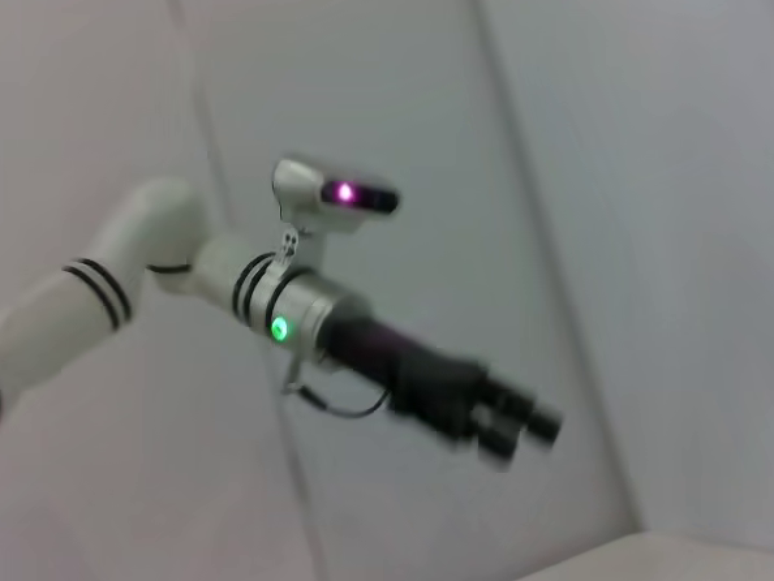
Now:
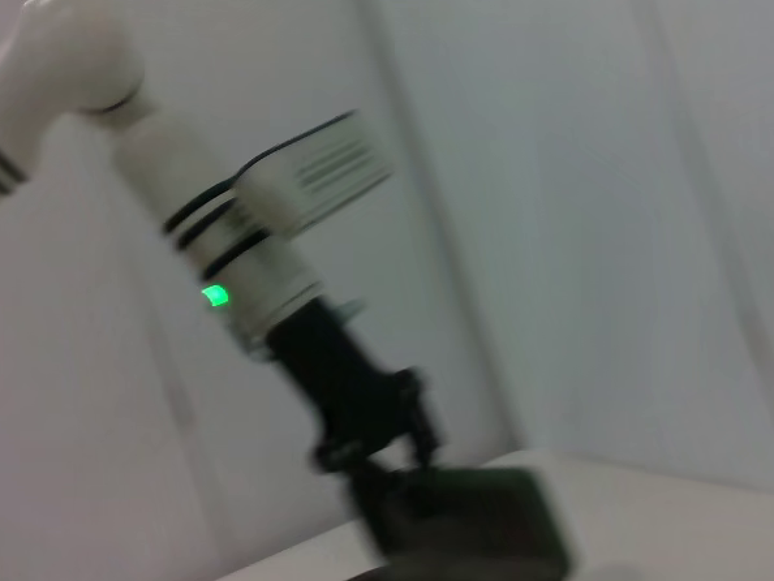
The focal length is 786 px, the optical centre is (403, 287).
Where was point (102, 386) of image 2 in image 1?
[228, 454]
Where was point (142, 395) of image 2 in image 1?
[265, 464]
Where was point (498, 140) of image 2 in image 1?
[614, 210]
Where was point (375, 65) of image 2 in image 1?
[487, 143]
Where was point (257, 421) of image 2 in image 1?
[374, 493]
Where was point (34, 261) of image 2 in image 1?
[170, 333]
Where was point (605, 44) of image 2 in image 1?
[728, 113]
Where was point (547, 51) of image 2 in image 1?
[666, 122]
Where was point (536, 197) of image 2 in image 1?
[656, 266]
